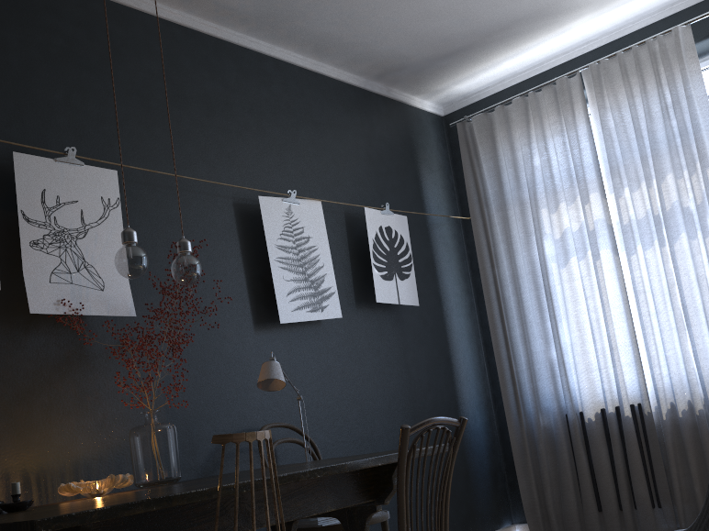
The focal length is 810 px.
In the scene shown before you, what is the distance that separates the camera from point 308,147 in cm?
467

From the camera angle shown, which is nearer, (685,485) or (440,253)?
(685,485)

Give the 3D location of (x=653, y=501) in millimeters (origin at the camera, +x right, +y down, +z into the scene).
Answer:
(1701, 1343, 4545)

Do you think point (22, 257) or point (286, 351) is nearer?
point (22, 257)

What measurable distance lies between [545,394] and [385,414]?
1.11 meters

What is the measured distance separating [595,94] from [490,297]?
4.63 feet

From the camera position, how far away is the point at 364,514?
2.91m

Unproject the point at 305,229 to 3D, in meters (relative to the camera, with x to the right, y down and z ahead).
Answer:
(-0.26, -0.19, 4.33)

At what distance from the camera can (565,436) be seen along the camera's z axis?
4.91 metres

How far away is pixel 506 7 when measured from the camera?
4575 mm

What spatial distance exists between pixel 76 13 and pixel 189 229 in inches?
42.1

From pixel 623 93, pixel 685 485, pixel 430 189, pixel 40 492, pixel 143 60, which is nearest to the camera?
pixel 40 492

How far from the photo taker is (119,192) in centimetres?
363

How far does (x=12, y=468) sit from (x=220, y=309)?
1.23 m

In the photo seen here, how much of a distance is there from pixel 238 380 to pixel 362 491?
1.19m

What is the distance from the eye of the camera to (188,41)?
417 cm

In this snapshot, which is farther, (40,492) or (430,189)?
(430,189)

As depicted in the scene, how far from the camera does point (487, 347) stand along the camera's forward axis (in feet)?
18.0

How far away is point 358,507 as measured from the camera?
293cm

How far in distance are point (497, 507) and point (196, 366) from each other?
2480 mm

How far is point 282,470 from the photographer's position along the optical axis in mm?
2570

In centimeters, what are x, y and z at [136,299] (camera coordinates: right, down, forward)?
(-95, 15, 355)

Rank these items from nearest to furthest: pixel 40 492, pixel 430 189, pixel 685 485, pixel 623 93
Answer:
pixel 40 492, pixel 685 485, pixel 623 93, pixel 430 189
